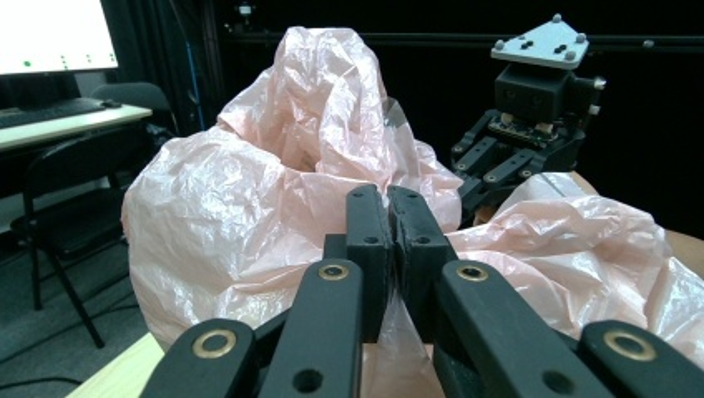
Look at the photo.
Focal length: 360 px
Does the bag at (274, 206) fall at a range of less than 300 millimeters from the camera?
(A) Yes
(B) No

A

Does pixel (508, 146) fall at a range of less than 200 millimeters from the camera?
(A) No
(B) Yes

A

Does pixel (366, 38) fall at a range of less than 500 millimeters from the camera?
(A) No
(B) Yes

A

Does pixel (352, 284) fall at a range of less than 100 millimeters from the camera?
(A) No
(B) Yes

B

